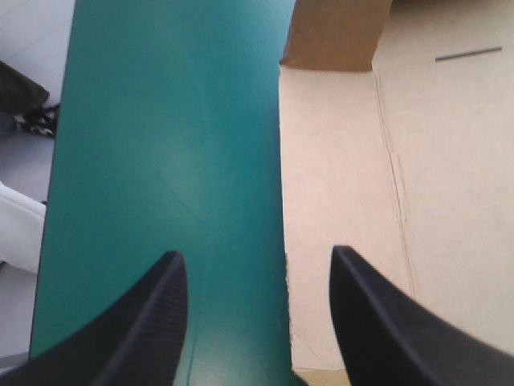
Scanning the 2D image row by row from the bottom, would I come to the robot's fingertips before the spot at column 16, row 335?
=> no
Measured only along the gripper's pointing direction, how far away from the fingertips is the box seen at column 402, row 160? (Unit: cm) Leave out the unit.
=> 24
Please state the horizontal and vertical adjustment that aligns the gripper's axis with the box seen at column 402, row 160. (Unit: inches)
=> right by 5 / down by 2
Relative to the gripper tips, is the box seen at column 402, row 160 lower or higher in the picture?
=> higher
